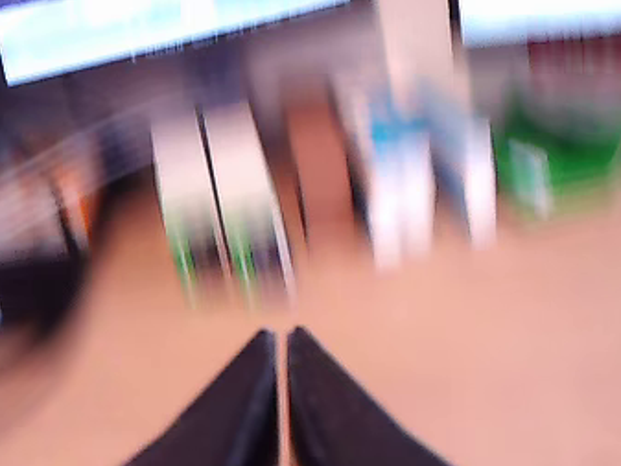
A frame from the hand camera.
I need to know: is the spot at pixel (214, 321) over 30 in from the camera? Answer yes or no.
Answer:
no
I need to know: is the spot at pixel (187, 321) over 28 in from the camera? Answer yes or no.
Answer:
no
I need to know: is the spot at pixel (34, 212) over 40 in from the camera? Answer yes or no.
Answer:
no
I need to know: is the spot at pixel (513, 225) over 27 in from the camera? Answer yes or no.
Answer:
no
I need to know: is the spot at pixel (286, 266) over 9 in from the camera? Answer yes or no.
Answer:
yes
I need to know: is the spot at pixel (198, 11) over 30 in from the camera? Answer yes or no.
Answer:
no
